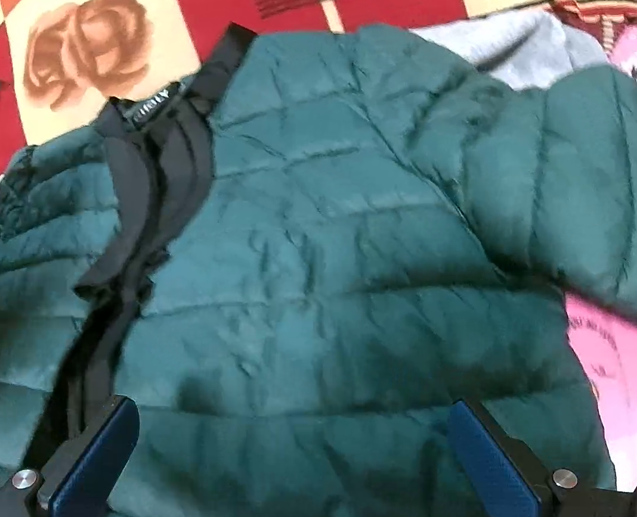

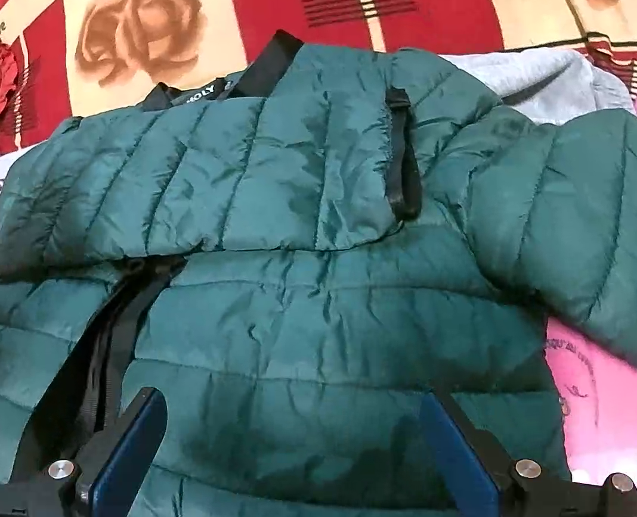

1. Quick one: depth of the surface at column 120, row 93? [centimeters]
38.9
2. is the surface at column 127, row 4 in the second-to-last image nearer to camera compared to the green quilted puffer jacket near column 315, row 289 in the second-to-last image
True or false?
false
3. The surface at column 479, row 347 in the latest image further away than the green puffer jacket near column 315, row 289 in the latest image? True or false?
false
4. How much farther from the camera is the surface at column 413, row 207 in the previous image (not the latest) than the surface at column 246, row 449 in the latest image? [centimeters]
5.2
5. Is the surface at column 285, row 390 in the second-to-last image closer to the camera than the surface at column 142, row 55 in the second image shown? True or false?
true
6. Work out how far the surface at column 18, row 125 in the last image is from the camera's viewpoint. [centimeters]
42.2
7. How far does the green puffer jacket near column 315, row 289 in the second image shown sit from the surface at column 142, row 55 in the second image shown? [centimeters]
39.4
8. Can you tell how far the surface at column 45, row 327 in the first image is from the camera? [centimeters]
17.2
